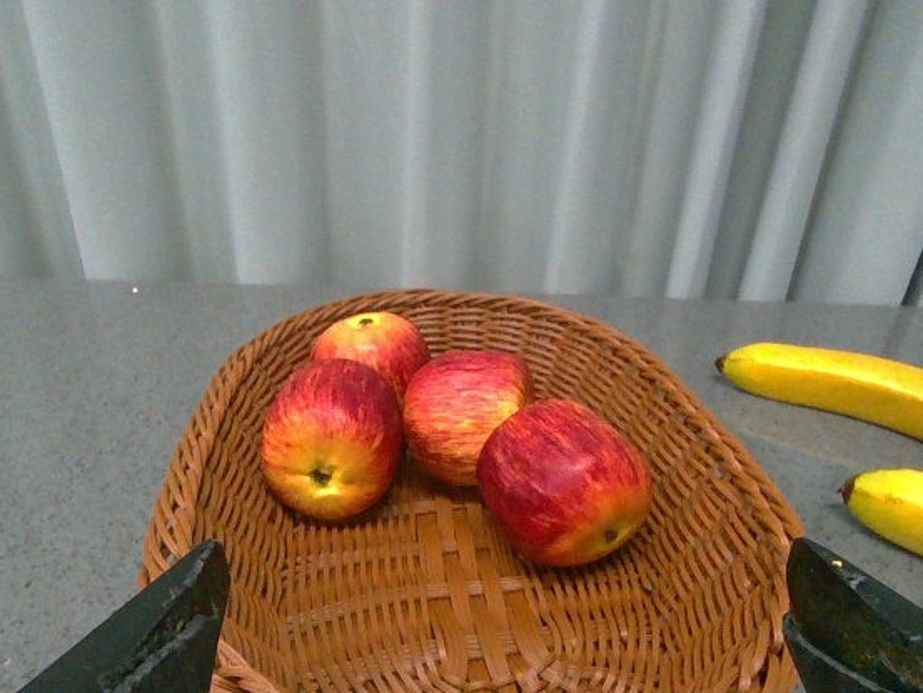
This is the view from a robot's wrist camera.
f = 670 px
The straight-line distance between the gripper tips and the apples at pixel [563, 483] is 0.17 meters.
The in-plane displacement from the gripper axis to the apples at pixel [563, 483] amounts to 0.04 meters to the right and 0.09 meters down.
